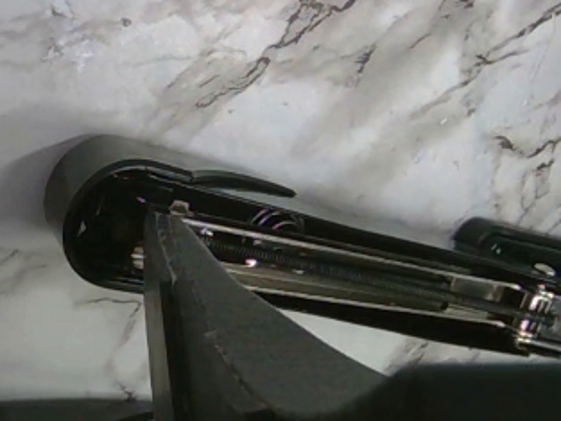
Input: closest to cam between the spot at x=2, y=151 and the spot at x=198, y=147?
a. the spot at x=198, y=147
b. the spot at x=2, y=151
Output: b
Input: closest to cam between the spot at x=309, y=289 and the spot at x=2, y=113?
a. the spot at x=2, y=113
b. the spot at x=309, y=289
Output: a
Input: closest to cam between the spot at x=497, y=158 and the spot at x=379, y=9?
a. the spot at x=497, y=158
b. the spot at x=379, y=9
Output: b
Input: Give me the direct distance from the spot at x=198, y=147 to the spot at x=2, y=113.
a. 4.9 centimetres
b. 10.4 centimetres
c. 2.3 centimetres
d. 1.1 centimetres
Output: a
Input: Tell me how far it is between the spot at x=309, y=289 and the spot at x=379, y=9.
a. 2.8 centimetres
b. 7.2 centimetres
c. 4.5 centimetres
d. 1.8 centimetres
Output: b
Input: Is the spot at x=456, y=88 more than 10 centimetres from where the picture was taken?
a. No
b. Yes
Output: b
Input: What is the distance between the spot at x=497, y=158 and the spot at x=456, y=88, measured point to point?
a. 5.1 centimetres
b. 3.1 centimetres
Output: b
